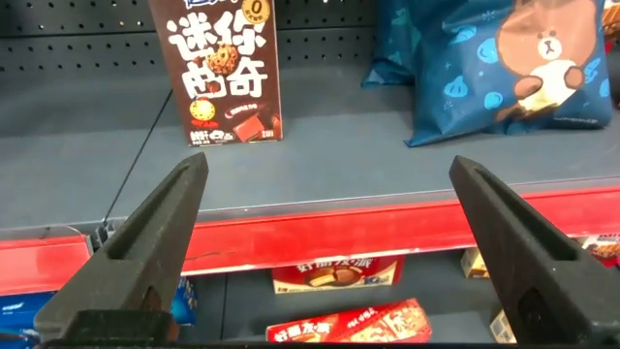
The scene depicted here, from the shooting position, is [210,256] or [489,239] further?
[210,256]

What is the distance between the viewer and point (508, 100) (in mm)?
276

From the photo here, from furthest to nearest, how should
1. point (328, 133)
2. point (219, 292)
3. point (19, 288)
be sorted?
point (219, 292) → point (328, 133) → point (19, 288)

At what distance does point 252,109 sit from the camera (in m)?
0.302

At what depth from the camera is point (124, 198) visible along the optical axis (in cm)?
25.7

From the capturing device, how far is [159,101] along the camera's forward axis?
15.62 inches

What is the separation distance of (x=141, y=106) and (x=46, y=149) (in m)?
0.110

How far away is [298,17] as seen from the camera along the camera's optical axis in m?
0.454

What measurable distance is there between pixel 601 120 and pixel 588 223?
11.8 centimetres

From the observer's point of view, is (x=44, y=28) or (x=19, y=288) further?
(x=44, y=28)

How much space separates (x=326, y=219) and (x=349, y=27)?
33.7 centimetres

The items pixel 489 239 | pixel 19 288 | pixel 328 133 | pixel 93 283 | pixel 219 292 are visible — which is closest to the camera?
pixel 93 283

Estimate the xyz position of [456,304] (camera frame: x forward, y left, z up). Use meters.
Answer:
(0.632, -0.291, -0.262)

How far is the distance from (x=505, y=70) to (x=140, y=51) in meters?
0.452

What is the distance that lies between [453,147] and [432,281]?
1.504 feet

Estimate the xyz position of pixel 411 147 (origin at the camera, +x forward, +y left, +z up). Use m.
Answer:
(0.305, -0.096, 0.025)

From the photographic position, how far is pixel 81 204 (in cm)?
25.2

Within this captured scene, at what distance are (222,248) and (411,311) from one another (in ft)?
1.248

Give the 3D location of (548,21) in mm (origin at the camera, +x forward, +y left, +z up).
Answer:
(267, -200, 128)

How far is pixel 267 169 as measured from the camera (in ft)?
0.928

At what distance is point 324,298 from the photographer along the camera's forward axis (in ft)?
2.120

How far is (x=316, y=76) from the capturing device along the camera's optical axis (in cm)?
45.1

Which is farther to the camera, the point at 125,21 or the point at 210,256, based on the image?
the point at 125,21
